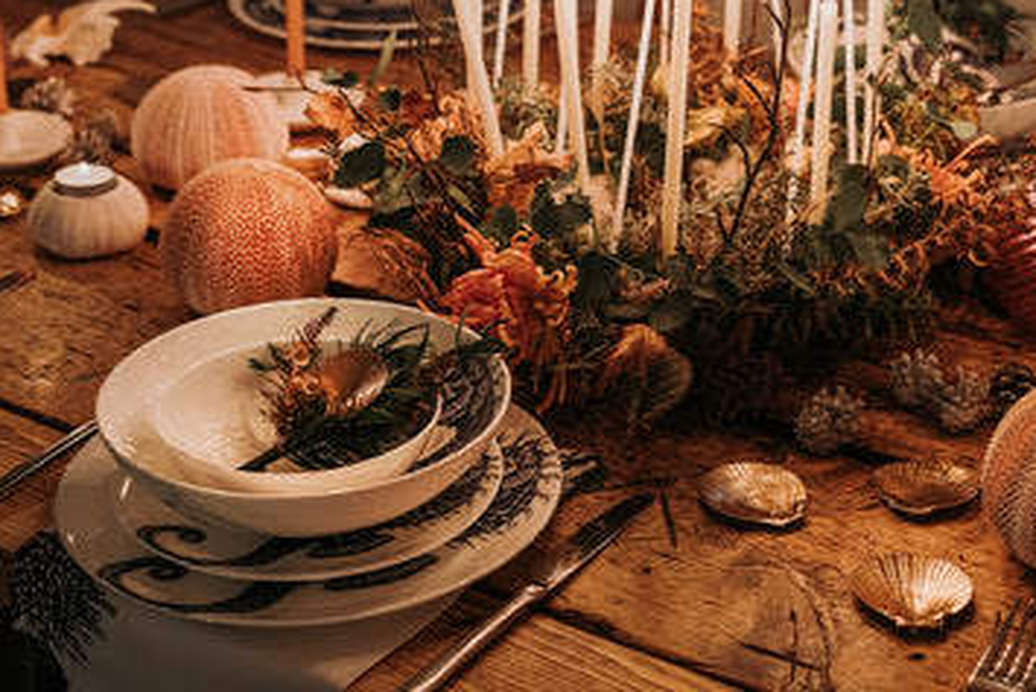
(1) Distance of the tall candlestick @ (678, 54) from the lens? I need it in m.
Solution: about 1.45 m
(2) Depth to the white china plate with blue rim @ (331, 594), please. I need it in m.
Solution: about 1.33 m
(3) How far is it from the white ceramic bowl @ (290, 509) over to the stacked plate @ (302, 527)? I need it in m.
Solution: about 0.02 m
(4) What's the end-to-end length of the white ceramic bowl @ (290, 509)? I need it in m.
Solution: about 0.22 m
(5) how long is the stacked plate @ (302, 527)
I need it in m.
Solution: about 0.28 m
